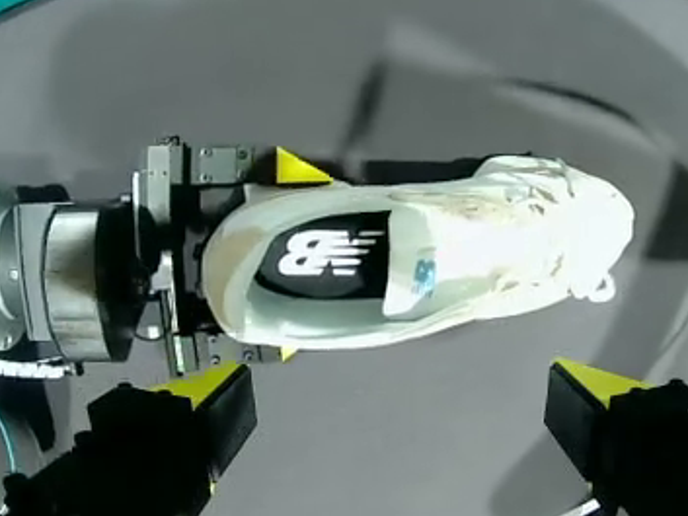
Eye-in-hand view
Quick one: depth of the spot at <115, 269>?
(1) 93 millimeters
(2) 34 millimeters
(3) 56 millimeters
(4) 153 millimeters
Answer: (4)
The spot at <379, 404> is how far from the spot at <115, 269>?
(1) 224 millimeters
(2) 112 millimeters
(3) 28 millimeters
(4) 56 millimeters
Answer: (1)
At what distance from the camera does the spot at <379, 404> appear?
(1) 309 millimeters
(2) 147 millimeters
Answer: (1)
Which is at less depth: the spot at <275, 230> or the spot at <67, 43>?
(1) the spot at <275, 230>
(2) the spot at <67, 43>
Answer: (1)
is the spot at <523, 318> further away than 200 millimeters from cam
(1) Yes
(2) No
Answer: (1)
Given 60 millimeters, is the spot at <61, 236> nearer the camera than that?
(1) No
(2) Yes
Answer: (1)
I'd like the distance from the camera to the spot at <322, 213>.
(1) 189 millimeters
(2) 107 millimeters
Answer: (1)
